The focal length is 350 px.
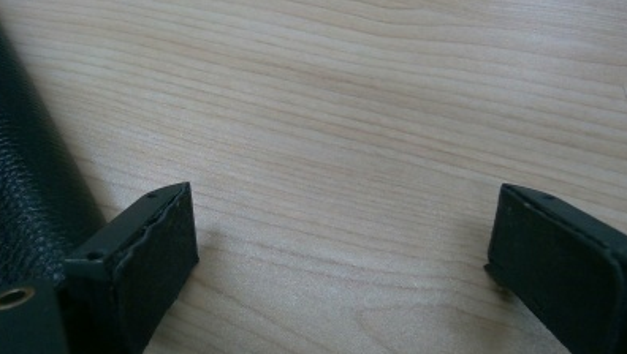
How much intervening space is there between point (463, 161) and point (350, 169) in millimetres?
37

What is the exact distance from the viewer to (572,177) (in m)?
0.109

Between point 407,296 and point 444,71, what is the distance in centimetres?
8.5

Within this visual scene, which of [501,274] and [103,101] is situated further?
[103,101]

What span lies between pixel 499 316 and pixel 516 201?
0.113 ft

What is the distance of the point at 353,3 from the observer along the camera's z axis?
150 millimetres

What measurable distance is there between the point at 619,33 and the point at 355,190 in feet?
0.434

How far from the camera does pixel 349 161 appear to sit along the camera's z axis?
0.112m

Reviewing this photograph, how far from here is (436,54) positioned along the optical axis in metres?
0.135

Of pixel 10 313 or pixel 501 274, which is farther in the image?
pixel 501 274

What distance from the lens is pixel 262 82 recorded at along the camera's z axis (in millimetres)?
128

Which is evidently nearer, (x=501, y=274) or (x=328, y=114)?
(x=501, y=274)

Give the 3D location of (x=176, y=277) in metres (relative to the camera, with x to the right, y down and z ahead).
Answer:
(-0.030, 0.022, 0.075)

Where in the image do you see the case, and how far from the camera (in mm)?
[16, 184], 83 mm

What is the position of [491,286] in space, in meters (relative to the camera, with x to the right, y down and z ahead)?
(0.049, 0.030, 0.094)

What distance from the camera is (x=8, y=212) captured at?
81 mm

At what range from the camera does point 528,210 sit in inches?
2.86

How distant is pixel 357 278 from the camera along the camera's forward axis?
95 millimetres
